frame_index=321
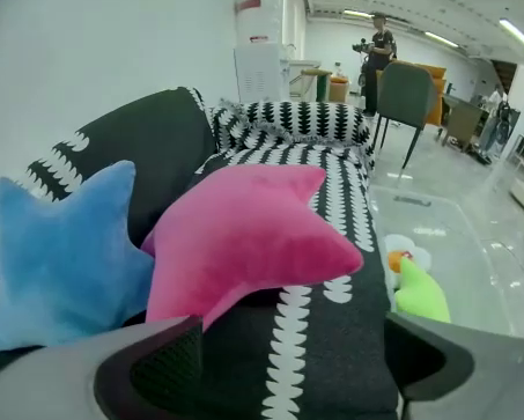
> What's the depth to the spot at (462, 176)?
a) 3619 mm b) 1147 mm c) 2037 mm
b
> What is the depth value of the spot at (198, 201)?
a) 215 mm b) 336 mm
a
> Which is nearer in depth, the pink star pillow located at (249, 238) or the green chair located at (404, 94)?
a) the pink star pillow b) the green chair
a
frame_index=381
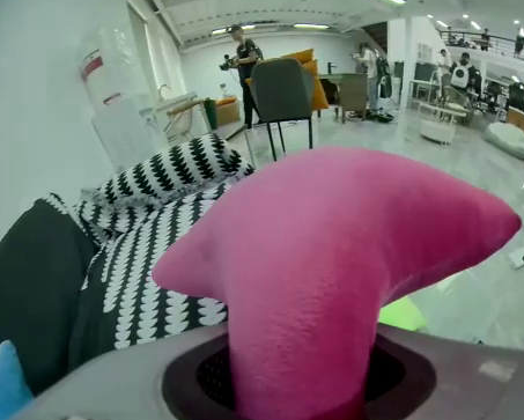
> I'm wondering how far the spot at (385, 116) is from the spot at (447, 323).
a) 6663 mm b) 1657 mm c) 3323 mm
c
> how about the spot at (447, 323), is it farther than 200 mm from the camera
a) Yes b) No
a
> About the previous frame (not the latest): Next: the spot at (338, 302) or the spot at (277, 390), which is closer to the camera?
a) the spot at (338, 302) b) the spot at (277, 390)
b
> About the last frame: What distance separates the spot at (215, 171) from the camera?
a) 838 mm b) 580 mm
b
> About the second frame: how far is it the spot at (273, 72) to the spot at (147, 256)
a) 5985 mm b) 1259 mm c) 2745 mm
b
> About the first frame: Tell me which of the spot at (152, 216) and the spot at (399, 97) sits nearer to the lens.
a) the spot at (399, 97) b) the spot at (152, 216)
b
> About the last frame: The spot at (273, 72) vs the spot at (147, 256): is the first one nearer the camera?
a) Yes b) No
b
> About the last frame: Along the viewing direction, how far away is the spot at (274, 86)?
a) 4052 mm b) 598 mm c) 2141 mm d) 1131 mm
d
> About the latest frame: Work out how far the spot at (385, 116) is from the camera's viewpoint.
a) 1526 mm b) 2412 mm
b
